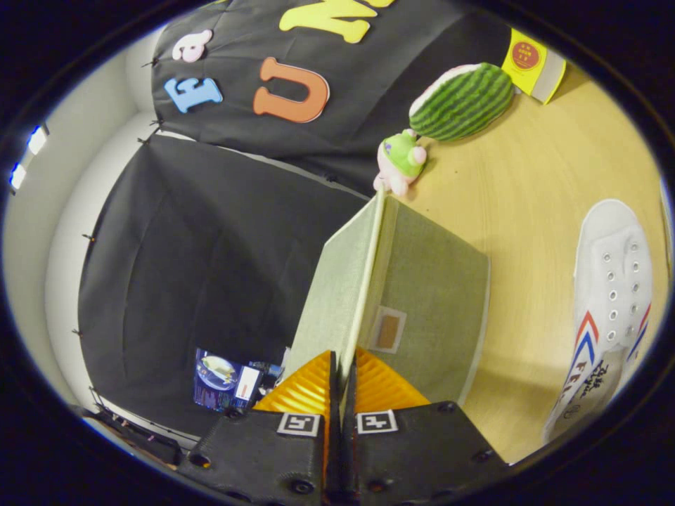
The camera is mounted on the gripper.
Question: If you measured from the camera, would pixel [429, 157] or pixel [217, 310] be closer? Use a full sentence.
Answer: Between pixel [429, 157] and pixel [217, 310], the one closer to the camera is pixel [429, 157].

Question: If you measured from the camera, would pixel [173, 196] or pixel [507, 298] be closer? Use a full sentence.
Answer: Between pixel [173, 196] and pixel [507, 298], the one closer to the camera is pixel [507, 298].

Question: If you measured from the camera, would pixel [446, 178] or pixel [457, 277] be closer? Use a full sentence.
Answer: Between pixel [446, 178] and pixel [457, 277], the one closer to the camera is pixel [457, 277].

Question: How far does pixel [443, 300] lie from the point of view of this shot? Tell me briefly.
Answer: The scene depth at pixel [443, 300] is 0.194 metres.

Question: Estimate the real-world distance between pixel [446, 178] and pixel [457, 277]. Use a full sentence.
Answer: Measured in 3D, the distance from pixel [446, 178] to pixel [457, 277] is 0.336 metres.

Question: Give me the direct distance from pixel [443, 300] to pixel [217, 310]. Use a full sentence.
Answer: The vector from pixel [443, 300] to pixel [217, 310] has a length of 1.075 metres.

